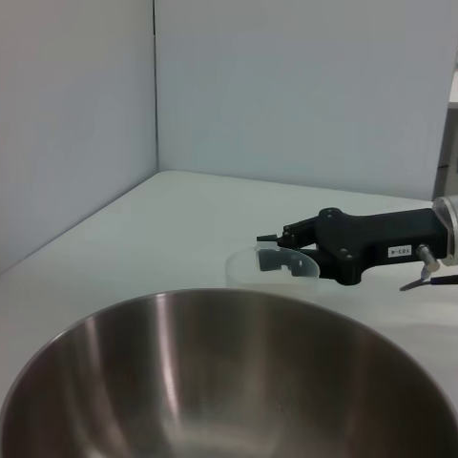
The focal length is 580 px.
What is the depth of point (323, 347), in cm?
36.5
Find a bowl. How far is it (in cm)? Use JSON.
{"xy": [238, 391], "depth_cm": 39.1}
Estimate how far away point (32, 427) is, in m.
0.311
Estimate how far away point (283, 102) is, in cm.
80.2
